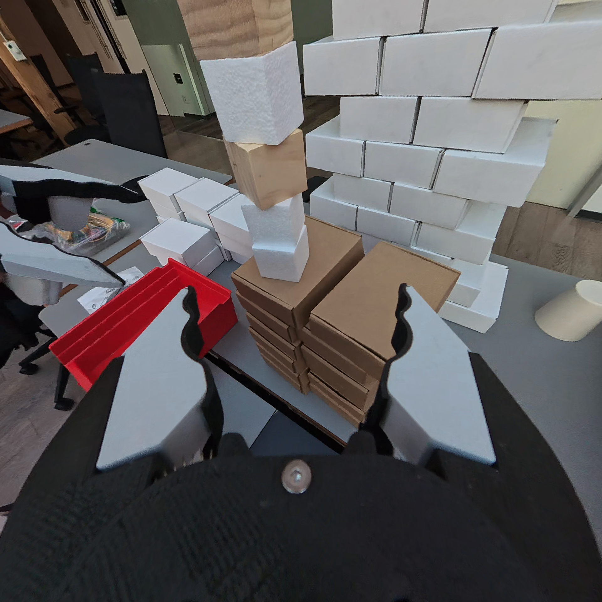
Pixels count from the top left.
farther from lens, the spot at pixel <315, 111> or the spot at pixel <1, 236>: the spot at pixel <315, 111>
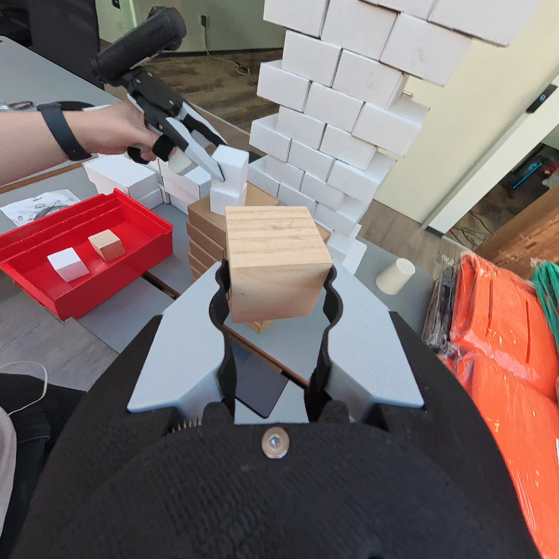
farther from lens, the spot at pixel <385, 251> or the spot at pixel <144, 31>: the spot at pixel <385, 251>
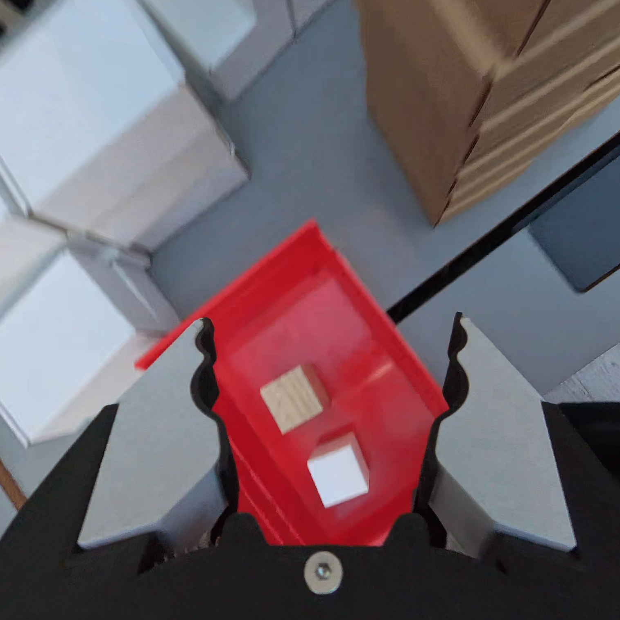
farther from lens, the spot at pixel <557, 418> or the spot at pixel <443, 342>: the spot at pixel <443, 342>
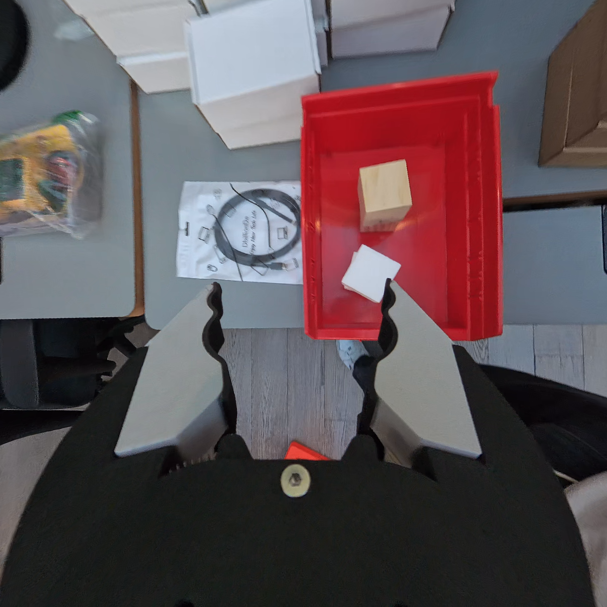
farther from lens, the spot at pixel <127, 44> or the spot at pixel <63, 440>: the spot at pixel <127, 44>
